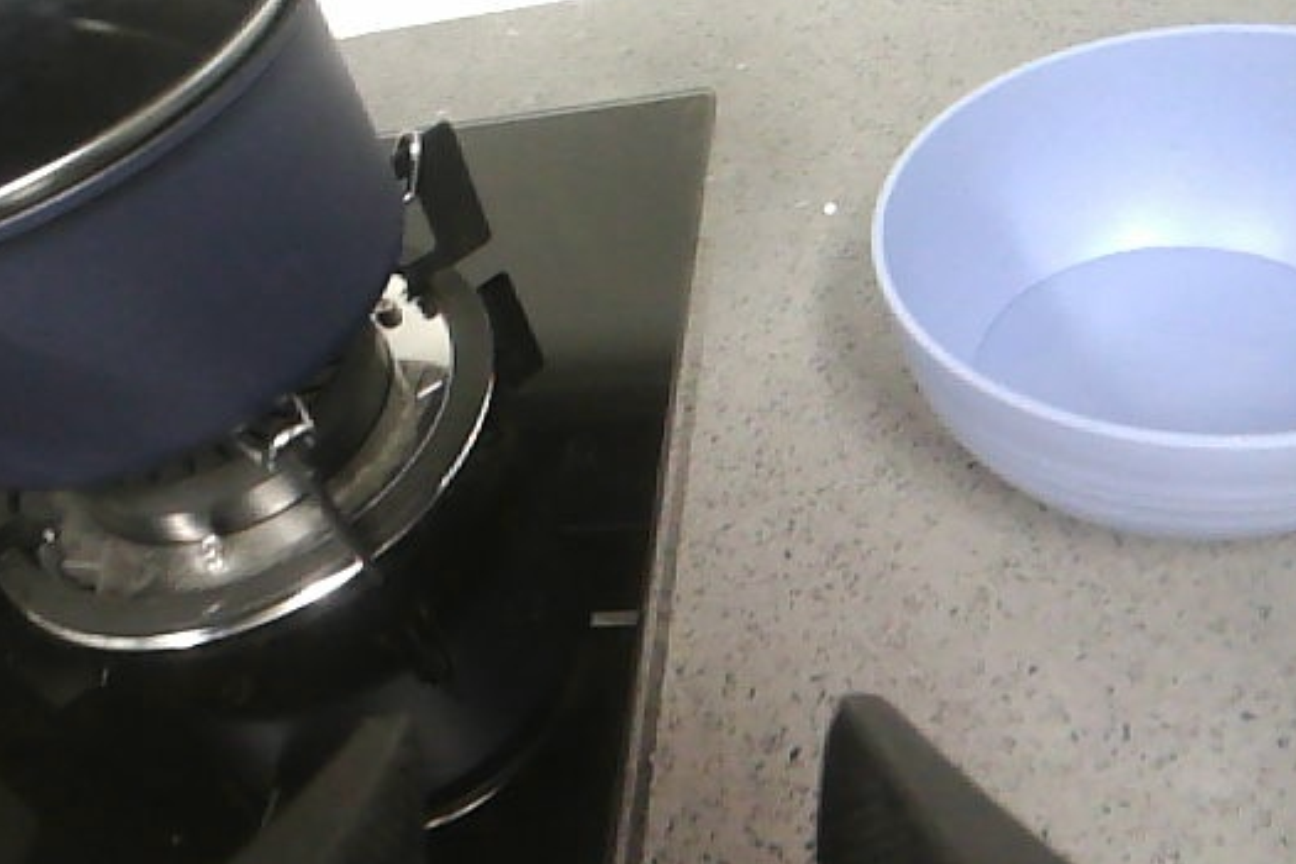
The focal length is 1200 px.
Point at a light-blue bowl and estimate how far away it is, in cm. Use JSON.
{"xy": [1141, 245], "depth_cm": 35.7}
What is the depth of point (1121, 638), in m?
0.294
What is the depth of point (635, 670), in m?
0.318
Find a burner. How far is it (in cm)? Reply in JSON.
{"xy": [240, 534], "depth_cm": 36.9}
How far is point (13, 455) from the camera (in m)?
0.311
